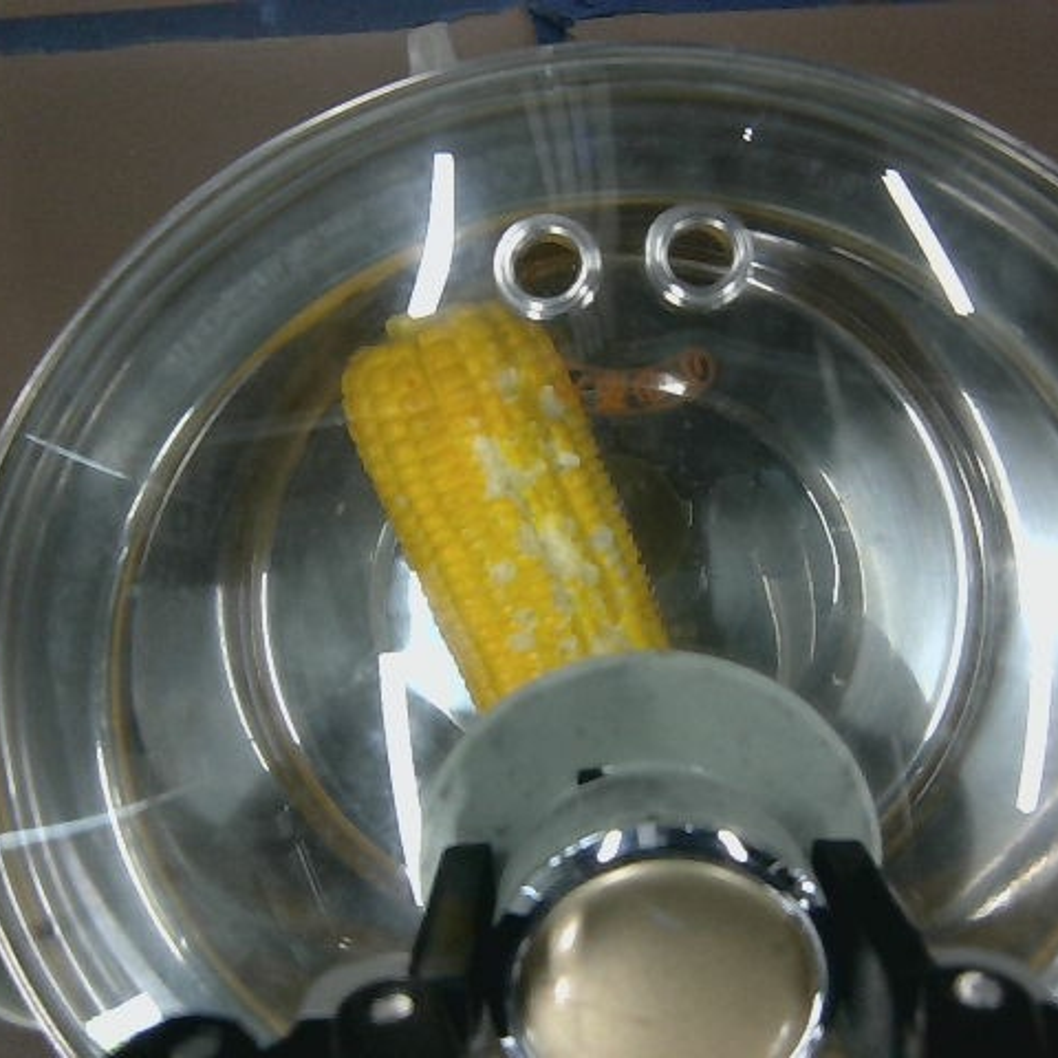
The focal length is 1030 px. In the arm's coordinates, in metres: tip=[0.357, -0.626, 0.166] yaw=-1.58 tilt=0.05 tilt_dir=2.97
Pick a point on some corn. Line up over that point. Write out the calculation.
Corn: pixel (508, 508)
Spot straight below the gripper: (650, 898)
Offset right in the image: about -0.025 m
Offset up in the image: about 0.052 m
Image right, in the arm's axes = (cos(yaw), sin(yaw)) = (cos(-1.58), sin(-1.58)) = (-0.009, -1.000)
Image up, in the arm's axes = (-sin(yaw), cos(yaw)) = (1.000, -0.009)
Move = offset right * image right + offset up * image up = -0.025 * (-0.009, -1.000) + 0.052 * (1.000, -0.009) = (0.052, 0.025) m
Target = tip + move = (0.357, -0.626) + (0.052, 0.025) = (0.409, -0.601) m
Distance to move = sqrt(0.052^2 + 0.025^2) = 0.058 m
Already lined up (within 0.02 m)? 0.058 >= 0.02, so no
